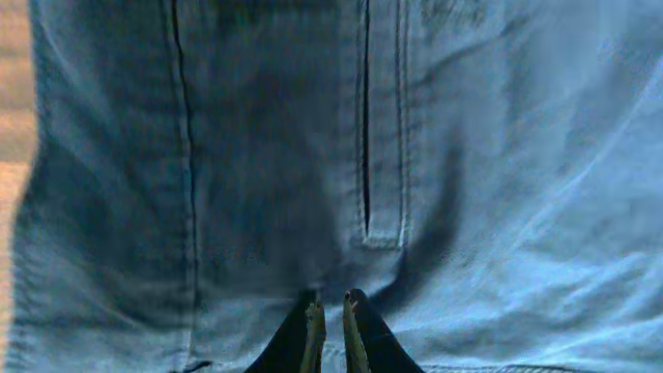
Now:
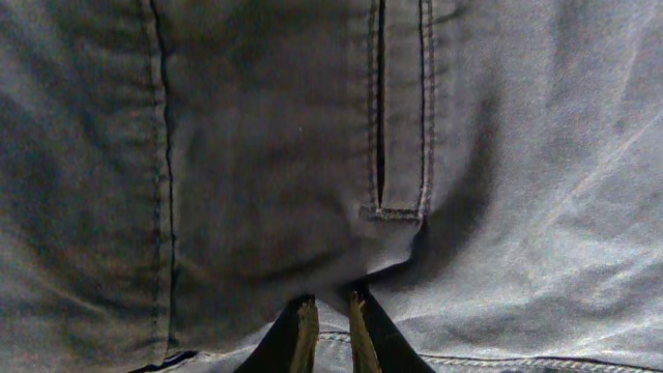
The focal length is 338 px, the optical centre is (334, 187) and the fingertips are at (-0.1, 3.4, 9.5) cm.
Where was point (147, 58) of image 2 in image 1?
[176, 119]
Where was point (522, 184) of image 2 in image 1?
[482, 219]
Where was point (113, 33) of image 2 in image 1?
[150, 100]
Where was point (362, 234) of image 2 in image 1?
[352, 260]
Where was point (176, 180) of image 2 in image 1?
[198, 217]
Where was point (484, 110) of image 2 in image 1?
[451, 158]
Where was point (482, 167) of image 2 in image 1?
[450, 203]
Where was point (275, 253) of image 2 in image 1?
[279, 277]
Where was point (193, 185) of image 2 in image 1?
[212, 222]
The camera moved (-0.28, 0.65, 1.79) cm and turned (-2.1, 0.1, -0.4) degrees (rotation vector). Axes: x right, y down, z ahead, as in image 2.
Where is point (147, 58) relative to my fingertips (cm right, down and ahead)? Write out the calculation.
Match in image 1: (176, 119)
Lens distortion: small
Without the rotation = (176, 119) rotated by (2.1, -0.1, 0.4) degrees = (175, 105)
Parallax in y = 105 - 58 = 47 px
Pixels from centre = 105 - 187 = -82 px
Depth = (focal length · move down - pixels from centre · move ahead) / parallax = (338 · 0.65 - (-82) · 1.79) / 47 = (219.7 - (-146.78)) / 47 = 366.48 / 47 = 7.8 cm
Right of the camera = (x - centre x) · depth / focal length = (147 - 334) · 7.8 / 338 = -4.3 cm
Down from the camera = (y - centre y) · depth / focal length = (58 - 187) · 7.8 / 338 = -3.0 cm
From the fingertips = (right, down, depth) - fingertips = (-4.3, -3.0, 7.8) - (-0.1, 3.4, 9.5) = (-4.2, -6.4, -1.7) cm
If I closed now, would that point be between the fingertips? no
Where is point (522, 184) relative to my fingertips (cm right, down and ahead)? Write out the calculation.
Match in image 1: (482, 219)
Lens distortion: small
Without the rotation = (482, 219) rotated by (2.1, -0.1, 0.4) degrees = (481, 208)
Parallax in x = 481 - 522 = -41 px
Pixels from centre = 481 - 334 = 147 px
Depth = (focal length · move right - pixels from centre · move ahead) / parallax = (338 · (-0.28) - 147 · 1.79) / (-41) = (-94.64 - 263.13) / (-41) = -357.77 / (-41) = 8.7 cm
Right of the camera = (x - centre x) · depth / focal length = (522 - 334) · 8.7 / 338 = 4.8 cm
Down from the camera = (y - centre y) · depth / focal length = (184 - 187) · 8.7 / 338 = -0.1 cm
From the fingertips = (right, down, depth) - fingertips = (4.8, -0.1, 8.7) - (-0.1, 3.4, 9.5) = (4.9, -3.5, -0.8) cm
If I closed now, would that point be between the fingertips? no
